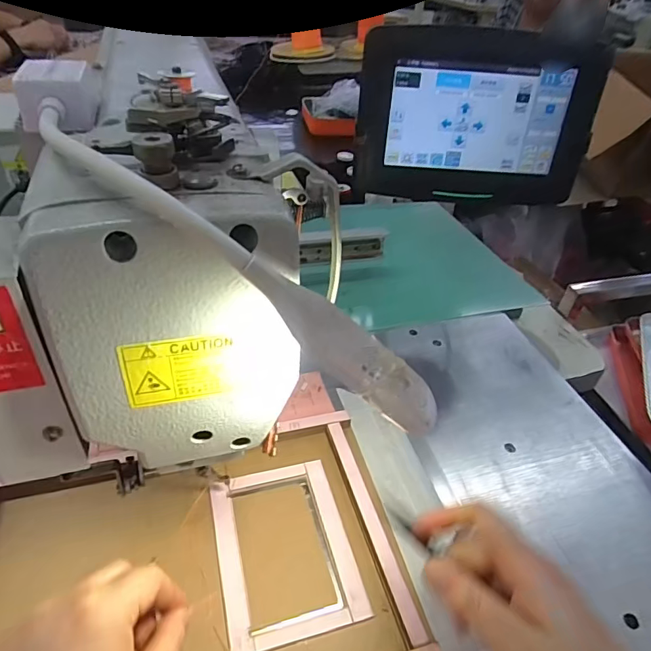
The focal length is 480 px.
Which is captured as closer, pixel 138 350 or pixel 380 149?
pixel 138 350

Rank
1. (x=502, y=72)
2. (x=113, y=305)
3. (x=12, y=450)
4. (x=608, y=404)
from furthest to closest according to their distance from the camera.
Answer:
(x=608, y=404) > (x=502, y=72) > (x=12, y=450) > (x=113, y=305)

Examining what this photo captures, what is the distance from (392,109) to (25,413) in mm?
354

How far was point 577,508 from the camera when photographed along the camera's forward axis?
1.291 ft

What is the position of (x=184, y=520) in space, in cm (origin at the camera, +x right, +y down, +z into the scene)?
(-10.7, 14.7, 36.0)

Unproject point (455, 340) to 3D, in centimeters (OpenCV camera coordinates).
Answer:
(14.9, 1.8, 55.0)

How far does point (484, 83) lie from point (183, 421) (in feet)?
1.19

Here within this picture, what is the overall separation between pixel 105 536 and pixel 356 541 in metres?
0.18

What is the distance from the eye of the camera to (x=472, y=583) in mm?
239

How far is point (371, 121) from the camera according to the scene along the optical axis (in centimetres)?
41.8

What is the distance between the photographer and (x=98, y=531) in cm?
34.8

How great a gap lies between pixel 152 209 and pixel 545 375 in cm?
46.9

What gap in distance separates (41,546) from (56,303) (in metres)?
0.24

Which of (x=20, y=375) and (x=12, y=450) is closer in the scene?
(x=20, y=375)

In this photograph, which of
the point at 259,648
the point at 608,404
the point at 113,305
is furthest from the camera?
the point at 608,404

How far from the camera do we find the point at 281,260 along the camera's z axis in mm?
207

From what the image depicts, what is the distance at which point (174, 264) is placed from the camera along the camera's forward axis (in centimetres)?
19.5

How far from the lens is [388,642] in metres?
0.30

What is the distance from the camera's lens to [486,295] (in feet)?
2.54

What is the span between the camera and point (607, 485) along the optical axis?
0.41 meters

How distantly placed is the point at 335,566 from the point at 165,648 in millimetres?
144

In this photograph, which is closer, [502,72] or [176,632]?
[176,632]

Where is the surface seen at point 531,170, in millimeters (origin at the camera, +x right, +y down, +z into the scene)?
(189, -143, 439)
